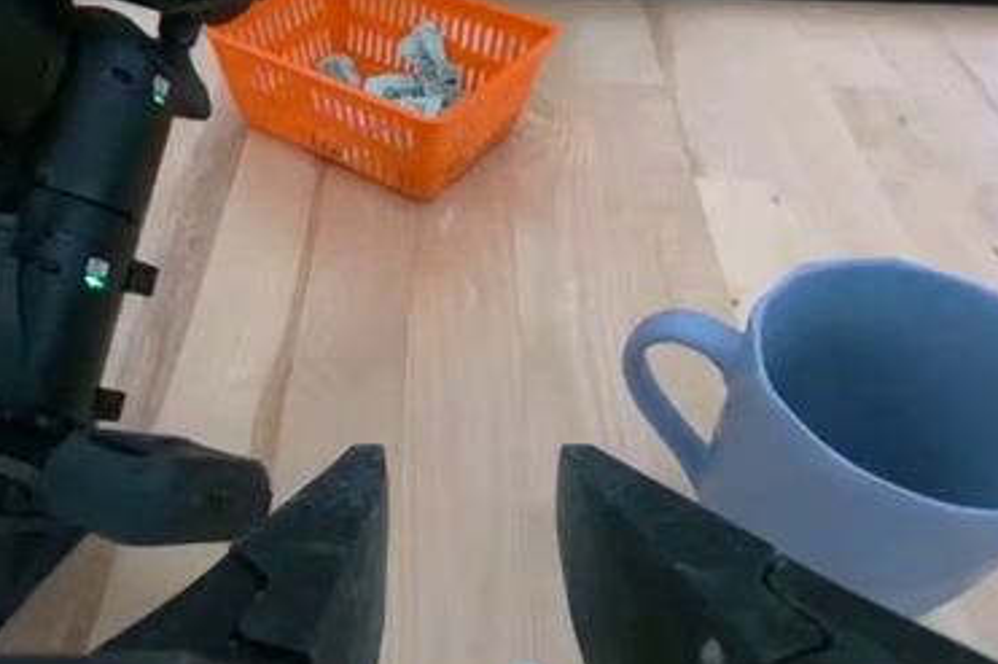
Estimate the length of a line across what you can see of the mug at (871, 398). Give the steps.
Physical size ≈ 8.8 cm
Opposite edges: (789, 275), (988, 573)
Size in pixels = √((988 − 789)² + (573 − 275)²) = 358 px
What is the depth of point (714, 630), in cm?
6.5
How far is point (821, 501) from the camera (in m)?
0.215
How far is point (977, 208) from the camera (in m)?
0.427
